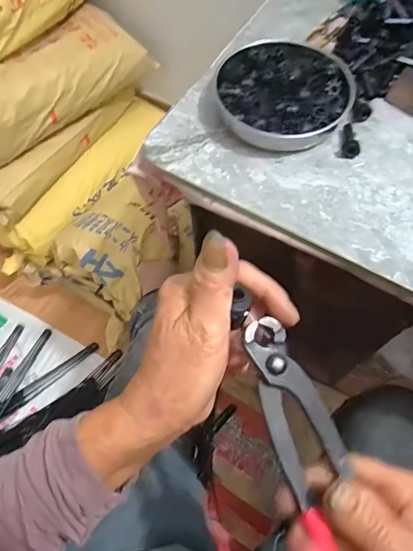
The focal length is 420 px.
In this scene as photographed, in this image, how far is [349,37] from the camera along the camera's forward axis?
18.43 inches

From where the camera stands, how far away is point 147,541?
42.5 centimetres

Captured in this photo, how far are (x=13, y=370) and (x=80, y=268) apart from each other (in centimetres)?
36.2

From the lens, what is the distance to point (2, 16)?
88.6 cm

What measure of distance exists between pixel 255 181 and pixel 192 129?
9.4cm

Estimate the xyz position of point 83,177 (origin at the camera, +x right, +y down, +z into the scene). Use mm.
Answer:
(-363, -291, 1232)

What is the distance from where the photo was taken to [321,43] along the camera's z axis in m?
0.494

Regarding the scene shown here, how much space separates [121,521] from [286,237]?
12.72 inches

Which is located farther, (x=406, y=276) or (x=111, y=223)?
(x=111, y=223)

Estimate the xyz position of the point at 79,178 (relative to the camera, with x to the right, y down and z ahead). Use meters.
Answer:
(-0.375, -0.285, 1.224)

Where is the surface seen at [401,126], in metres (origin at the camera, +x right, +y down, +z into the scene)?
(0.204, -0.155, 0.435)

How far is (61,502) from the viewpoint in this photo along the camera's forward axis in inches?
9.56

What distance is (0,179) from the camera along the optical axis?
3.394 ft

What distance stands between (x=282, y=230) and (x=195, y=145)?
0.434 ft

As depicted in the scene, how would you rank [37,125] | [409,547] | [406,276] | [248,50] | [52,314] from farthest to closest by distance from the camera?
[52,314] > [37,125] > [248,50] > [406,276] > [409,547]

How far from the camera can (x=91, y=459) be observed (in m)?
0.240

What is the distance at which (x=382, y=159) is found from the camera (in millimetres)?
414

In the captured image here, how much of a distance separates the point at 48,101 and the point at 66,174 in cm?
24.2

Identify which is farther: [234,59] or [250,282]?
[234,59]

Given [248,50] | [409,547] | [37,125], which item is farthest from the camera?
[37,125]

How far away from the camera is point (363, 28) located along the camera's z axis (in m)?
0.484

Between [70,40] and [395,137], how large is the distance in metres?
0.967

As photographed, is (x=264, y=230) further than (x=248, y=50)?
No
